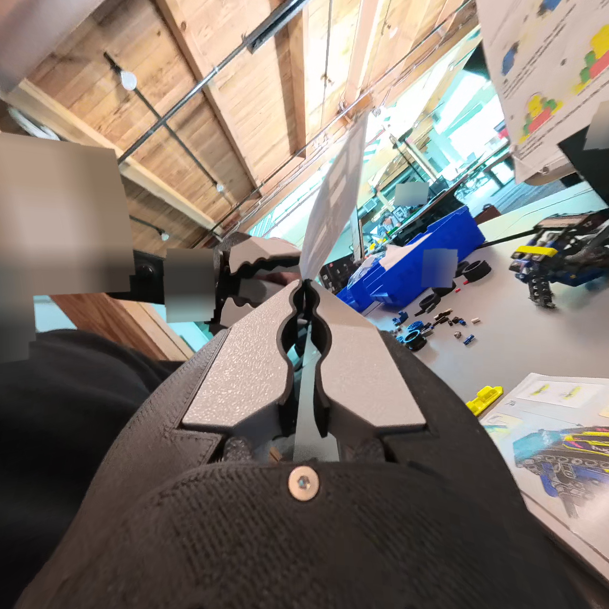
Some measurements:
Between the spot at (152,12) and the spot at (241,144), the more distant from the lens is the spot at (241,144).
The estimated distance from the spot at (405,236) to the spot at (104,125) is 3.94 meters.
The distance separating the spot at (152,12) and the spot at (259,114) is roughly 1.89 meters.
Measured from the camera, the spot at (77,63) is 2.01 meters away.
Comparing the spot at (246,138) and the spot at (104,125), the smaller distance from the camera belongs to the spot at (104,125).
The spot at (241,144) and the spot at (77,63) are 1.91 meters apart.
